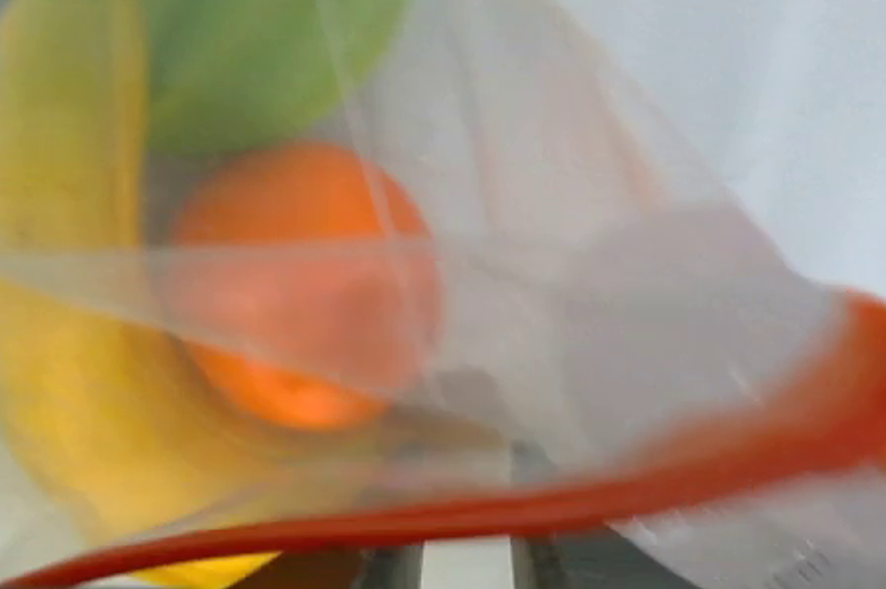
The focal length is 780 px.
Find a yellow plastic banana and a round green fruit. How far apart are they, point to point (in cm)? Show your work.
Yellow plastic banana: pixel (42, 336), depth ≈ 22.2 cm
Round green fruit: pixel (279, 0), depth ≈ 23.3 cm
Gap in the image plane ≈ 12.1 cm
Depth gap = 23.3 - 22.2 = 1.1 cm
Total distance = sqrt(gap in the image plane^2 + depth gap^2) = sqrt(12.1^2 + 1.1^2) = 12.1 cm
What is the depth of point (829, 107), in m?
0.416
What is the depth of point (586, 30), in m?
0.299
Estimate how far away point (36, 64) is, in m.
0.200
